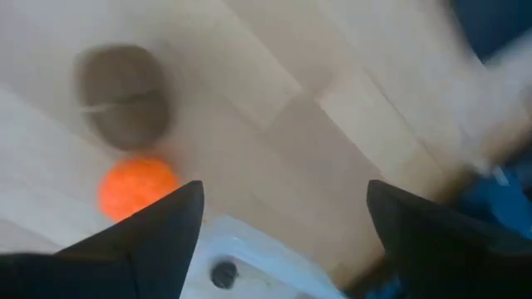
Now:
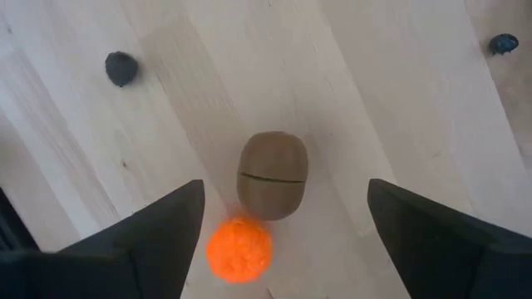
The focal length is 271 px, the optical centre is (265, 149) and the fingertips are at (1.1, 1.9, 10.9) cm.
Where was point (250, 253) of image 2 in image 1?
[144, 189]
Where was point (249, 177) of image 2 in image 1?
[95, 109]
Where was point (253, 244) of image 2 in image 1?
[144, 179]
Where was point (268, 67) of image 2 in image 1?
out of view
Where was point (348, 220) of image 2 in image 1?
[242, 115]
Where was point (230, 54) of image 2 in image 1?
out of view
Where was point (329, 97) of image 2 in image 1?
out of view
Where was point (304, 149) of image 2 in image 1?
[150, 56]
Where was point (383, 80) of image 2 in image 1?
out of view
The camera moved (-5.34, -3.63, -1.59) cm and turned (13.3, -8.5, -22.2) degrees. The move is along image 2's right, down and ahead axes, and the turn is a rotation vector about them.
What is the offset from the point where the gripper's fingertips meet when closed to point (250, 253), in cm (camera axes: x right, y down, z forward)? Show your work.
Same point in image 1: (144, 189)
Lens distortion: small
With the camera's turn undone = (144, 189) rotated by (-13.3, 8.5, 22.2) degrees = (167, 209)
Disparity in x = 167 - 250 = -83 px
Pixels from centre = 167 - 265 = -98 px
Depth = (focal length * move right - pixels from centre * move ahead) / disparity = (271 * (-5.34) - (-98) * (-1.59)) / (-83) = (-1447.14 - 155.82) / (-83) = -1602.96 / (-83) = 19.3 cm
Right of the camera = (x - centre x) * depth / focal length = (250 - 265) * 19.3 / 271 = -1.1 cm
Down from the camera = (y - centre y) * depth / focal length = (253 - 149) * 19.3 / 271 = 7.4 cm
Offset = (right, down, depth) - fingertips = (-1.1, 7.4, 19.3) - (1.1, 1.9, 10.9) = (-2.2, 5.5, 8.4) cm
Between the fingers? no
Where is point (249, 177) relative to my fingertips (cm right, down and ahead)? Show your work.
Same point in image 1: (95, 109)
Lens distortion: small
With the camera's turn undone = (95, 109) rotated by (-13.3, 8.5, 22.2) degrees = (163, 123)
Disparity in x = 163 - 249 = -86 px
Pixels from centre = 163 - 265 = -102 px
Depth = (focal length * move right - pixels from centre * move ahead) / disparity = (271 * (-5.34) - (-102) * (-1.59)) / (-86) = (-1447.14 - 162.18) / (-86) = -1609.32 / (-86) = 18.7 cm
Right of the camera = (x - centre x) * depth / focal length = (249 - 265) * 18.7 / 271 = -1.1 cm
Down from the camera = (y - centre y) * depth / focal length = (177 - 149) * 18.7 / 271 = 1.9 cm
Offset = (right, down, depth) - fingertips = (-1.1, 1.9, 18.7) - (1.1, 1.9, 10.9) = (-2.2, 0.0, 7.8) cm
Between the fingers? no
